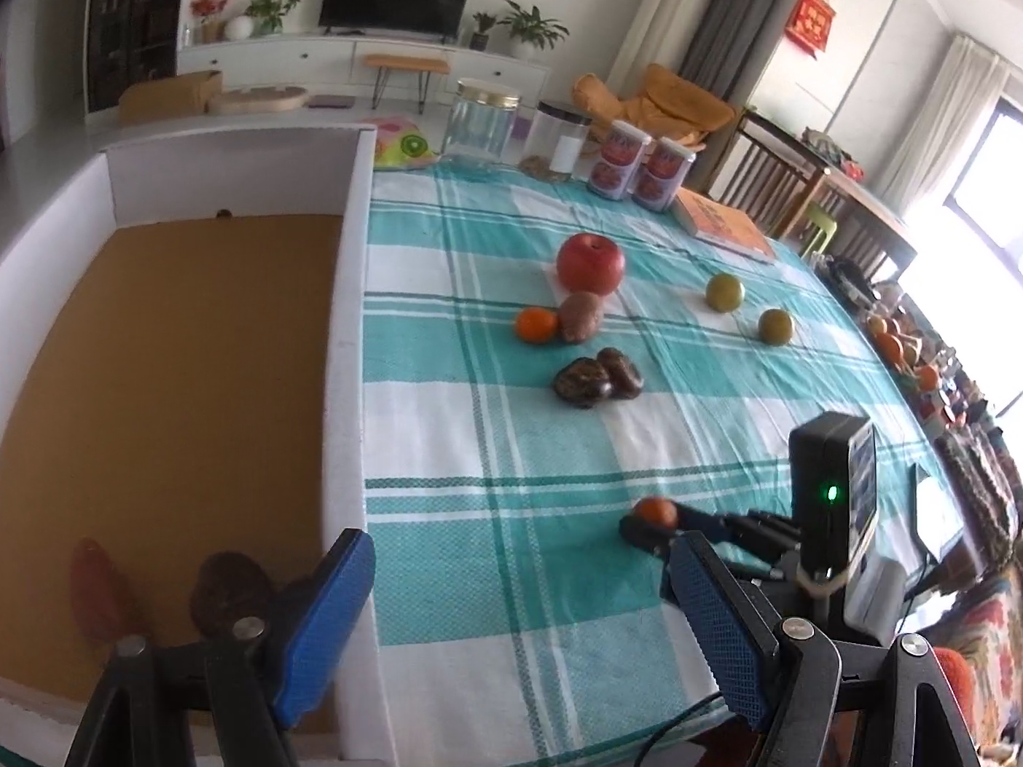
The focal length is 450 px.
Question: Moving a pointer leftward across the image, is the book reached after the small orange at x=535, y=325?
Answer: no

Question: If the image were mirrored left-to-right, which side would the book be on relative to the small orange at x=535, y=325, left or right?
Answer: left

